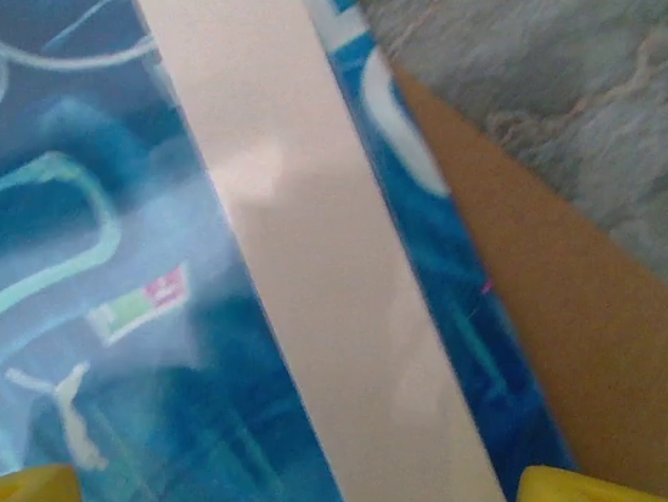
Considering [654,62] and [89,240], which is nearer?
[654,62]

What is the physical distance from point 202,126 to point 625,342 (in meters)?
0.080

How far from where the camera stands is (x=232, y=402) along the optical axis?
0.106m

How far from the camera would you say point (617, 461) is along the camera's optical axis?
96mm

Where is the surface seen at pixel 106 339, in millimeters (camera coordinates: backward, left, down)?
(-109, 46, 18)

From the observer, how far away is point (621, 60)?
86 mm

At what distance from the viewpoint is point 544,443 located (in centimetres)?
9.6

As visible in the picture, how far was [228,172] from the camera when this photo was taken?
0.100 metres

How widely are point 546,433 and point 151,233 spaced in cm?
7.9

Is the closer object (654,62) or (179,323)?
(654,62)

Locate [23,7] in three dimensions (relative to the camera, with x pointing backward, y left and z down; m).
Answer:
(-0.103, 0.058, -0.045)

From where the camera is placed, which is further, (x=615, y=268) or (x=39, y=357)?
(x=39, y=357)

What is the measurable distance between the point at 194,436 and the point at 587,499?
0.229 feet

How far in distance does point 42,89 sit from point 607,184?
10.1 centimetres

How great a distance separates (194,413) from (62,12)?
0.079 m

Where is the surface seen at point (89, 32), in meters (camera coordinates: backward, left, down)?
(-0.101, 0.045, -0.040)

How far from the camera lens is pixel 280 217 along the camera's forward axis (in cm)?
9.9

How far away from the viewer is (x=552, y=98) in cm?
8.9

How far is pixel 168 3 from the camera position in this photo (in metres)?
0.098

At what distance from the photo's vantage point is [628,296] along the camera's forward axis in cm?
9.1

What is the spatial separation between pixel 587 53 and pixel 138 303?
0.286 ft
